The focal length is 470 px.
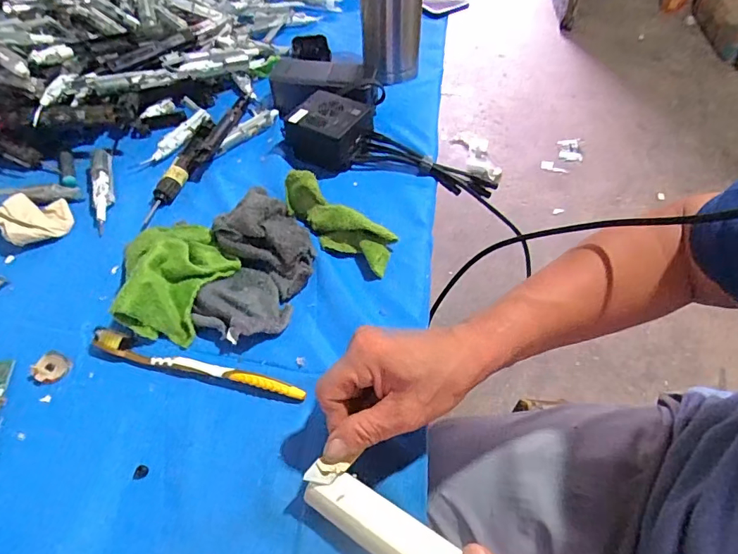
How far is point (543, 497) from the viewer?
0.400 meters

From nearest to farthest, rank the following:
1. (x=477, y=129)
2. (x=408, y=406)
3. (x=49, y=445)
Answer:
(x=408, y=406), (x=49, y=445), (x=477, y=129)

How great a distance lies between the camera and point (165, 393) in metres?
0.381

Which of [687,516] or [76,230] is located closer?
[687,516]

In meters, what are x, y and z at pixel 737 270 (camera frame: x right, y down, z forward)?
(0.251, -0.005, 0.306)

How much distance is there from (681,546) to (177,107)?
68.9 centimetres

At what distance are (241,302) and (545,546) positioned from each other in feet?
1.080

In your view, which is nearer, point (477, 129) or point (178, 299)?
point (178, 299)

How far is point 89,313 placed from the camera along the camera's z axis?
1.392 ft

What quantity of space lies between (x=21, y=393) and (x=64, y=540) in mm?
128

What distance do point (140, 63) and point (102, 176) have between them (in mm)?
164

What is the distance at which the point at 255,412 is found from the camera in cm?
36.9

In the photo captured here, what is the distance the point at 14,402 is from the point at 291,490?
9.16 inches

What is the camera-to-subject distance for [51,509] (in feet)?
1.083

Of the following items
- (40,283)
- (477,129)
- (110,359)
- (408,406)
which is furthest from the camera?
(477,129)

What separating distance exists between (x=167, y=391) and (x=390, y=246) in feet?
0.764

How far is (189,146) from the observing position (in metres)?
0.564

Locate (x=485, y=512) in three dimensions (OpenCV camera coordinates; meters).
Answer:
(0.106, 0.212, 0.417)

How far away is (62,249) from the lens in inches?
18.78

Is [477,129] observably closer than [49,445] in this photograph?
No

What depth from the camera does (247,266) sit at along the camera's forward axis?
0.449m

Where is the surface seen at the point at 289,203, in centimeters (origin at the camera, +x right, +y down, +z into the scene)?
(-7.9, -7.4, 47.4)

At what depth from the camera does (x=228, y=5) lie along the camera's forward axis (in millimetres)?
729
